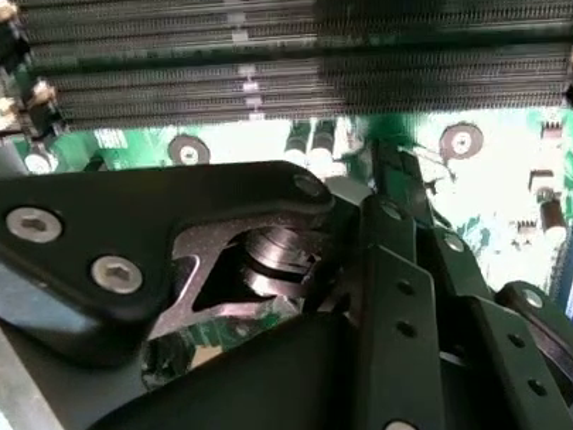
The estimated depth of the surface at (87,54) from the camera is 14.0 cm.
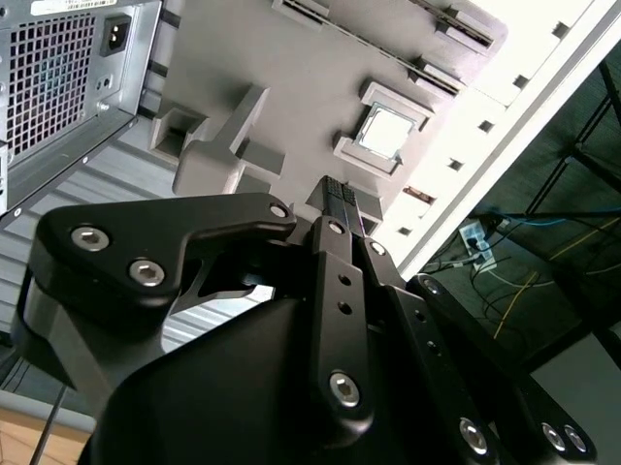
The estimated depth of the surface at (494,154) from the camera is 32.9 cm.
